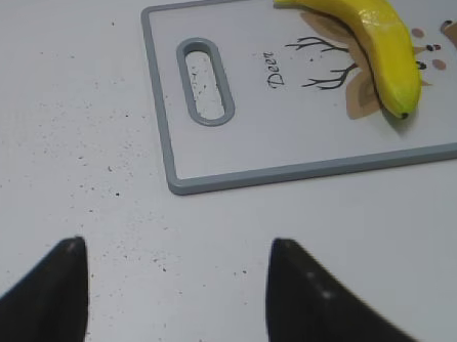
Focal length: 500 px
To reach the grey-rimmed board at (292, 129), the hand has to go right.
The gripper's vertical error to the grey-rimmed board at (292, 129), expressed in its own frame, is 6.3 cm down.
